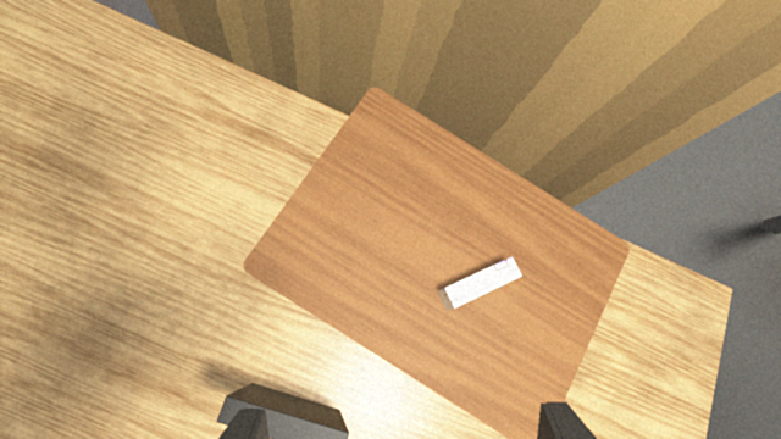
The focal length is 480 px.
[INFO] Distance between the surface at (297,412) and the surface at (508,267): 31 centimetres
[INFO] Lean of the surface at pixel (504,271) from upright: 90 degrees
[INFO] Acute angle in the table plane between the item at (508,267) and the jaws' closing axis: 24 degrees
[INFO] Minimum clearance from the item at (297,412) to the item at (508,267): 18 centimetres
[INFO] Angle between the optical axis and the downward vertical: 18 degrees
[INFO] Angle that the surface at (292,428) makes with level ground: 0 degrees
